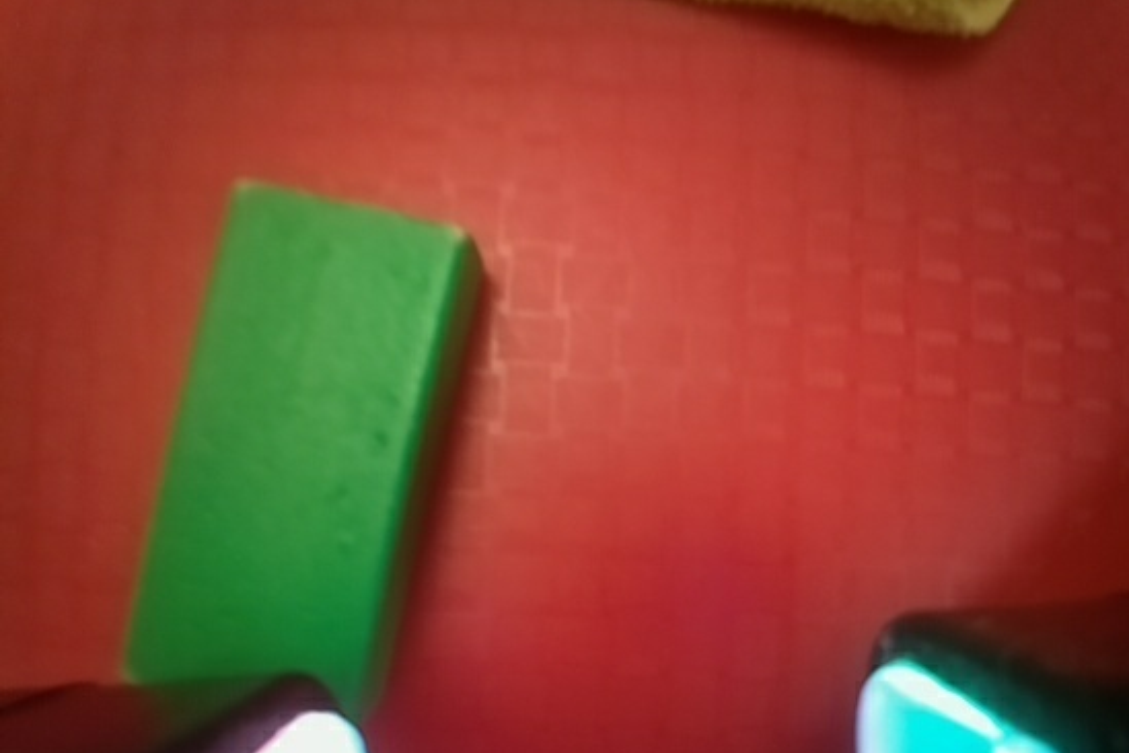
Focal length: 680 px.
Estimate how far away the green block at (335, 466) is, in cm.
7.6
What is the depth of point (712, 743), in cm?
9.2
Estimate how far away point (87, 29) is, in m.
0.09
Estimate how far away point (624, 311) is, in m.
0.09
